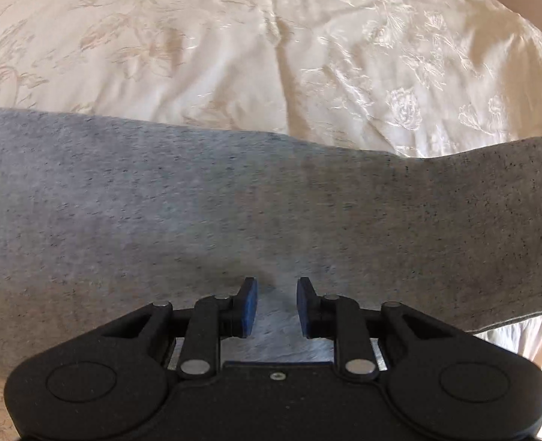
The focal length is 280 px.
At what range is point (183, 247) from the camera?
0.188 metres

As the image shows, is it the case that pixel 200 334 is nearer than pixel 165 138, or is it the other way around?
pixel 200 334

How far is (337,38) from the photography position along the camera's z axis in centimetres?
29.0

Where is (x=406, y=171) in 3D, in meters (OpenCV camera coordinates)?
(0.115, -0.042, 0.218)

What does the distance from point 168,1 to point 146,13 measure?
0.035m

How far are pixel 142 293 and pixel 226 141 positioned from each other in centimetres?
12.9

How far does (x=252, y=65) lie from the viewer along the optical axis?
0.249 metres

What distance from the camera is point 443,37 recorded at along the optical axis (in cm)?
35.4

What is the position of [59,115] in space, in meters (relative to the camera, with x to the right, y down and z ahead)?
(-0.195, -0.096, 0.188)

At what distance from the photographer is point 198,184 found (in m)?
0.202

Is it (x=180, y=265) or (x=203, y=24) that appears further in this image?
(x=203, y=24)

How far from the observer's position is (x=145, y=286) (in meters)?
0.175

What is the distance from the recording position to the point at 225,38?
0.249 m

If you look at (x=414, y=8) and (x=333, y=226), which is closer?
(x=333, y=226)

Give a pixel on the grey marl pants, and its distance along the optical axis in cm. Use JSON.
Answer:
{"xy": [239, 207], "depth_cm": 20.3}

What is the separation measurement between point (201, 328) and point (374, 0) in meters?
0.518

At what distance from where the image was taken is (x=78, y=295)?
0.162 m

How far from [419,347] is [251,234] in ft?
0.491
